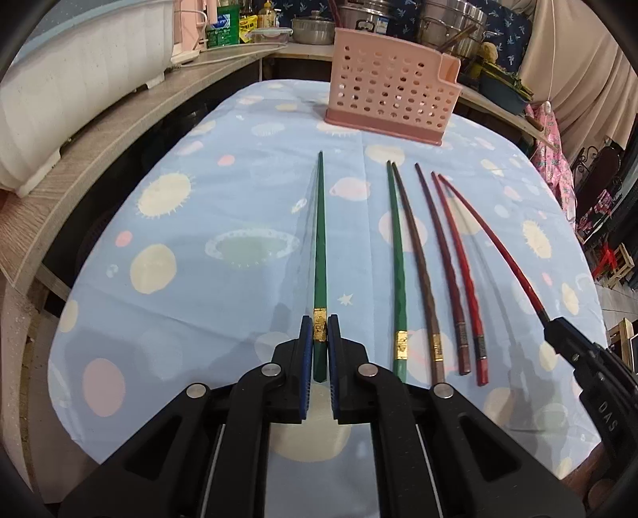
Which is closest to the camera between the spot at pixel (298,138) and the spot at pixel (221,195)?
The spot at pixel (221,195)
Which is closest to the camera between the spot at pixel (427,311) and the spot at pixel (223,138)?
The spot at pixel (427,311)
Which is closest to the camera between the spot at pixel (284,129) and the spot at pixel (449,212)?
The spot at pixel (449,212)
